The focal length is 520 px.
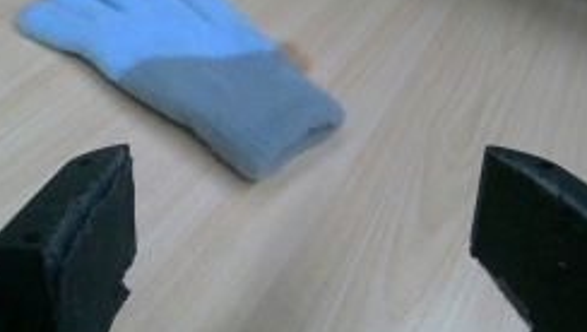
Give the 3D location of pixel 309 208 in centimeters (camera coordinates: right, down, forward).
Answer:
(0.5, 1.5, 19.0)

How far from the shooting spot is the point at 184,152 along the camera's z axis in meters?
0.189

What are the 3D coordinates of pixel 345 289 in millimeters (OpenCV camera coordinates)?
(17, 40, 174)

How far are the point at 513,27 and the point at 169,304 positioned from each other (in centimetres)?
27.5

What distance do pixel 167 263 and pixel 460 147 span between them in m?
0.142

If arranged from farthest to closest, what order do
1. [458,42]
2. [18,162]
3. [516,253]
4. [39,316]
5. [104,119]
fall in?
[458,42]
[104,119]
[18,162]
[516,253]
[39,316]

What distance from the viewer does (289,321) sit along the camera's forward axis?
16.1cm

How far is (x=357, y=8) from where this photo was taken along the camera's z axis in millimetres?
288

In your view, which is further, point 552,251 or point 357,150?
point 357,150

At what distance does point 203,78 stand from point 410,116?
98mm

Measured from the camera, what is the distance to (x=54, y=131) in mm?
178

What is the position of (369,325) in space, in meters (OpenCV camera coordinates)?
(0.023, 0.050, 0.168)

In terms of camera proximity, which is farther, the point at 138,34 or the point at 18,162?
the point at 138,34

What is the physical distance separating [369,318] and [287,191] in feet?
0.173

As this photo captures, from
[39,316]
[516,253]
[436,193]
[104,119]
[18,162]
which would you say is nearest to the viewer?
[39,316]

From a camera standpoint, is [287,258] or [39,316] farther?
[287,258]

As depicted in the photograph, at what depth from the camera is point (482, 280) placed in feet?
0.633

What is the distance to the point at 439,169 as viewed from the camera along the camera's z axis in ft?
0.734

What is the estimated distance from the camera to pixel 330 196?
0.647 feet

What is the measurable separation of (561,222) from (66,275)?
0.071 m

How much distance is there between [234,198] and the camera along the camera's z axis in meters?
0.184

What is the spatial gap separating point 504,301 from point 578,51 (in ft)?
0.691

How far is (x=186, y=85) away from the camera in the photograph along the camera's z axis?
0.628ft
